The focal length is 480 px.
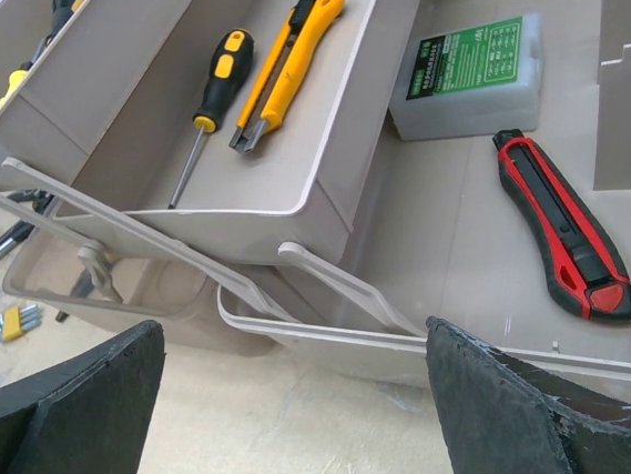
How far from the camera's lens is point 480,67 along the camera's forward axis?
36.2cm

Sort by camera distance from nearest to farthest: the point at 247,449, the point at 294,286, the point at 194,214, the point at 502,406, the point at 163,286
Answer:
the point at 502,406 < the point at 194,214 < the point at 294,286 < the point at 247,449 < the point at 163,286

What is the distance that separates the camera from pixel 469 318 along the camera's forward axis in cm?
30.3

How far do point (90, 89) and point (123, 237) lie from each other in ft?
0.247

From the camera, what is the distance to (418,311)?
320 millimetres

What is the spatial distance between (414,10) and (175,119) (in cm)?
16.8

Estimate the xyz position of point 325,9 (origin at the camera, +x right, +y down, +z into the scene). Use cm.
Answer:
(0.6, -14.9, 31.9)

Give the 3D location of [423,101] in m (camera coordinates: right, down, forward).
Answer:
(0.081, -0.102, 0.370)

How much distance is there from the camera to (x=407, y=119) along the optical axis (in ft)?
1.277

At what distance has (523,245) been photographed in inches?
12.35

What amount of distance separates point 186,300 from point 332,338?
24.4 cm

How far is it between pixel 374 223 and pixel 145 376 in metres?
0.269

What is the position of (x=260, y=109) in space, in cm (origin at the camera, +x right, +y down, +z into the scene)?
(-3.3, -7.5, 28.5)

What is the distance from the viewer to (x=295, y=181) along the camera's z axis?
10.10 inches

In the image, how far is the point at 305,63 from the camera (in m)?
0.303

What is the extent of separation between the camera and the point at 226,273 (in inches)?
9.40

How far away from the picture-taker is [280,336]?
235 millimetres

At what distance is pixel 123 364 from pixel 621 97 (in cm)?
26.9

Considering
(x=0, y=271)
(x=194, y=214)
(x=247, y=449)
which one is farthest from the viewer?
(x=0, y=271)

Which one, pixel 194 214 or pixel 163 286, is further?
pixel 163 286

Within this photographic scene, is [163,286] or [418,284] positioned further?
[163,286]

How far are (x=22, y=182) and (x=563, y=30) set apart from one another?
0.418 m

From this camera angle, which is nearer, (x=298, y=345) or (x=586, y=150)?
(x=298, y=345)
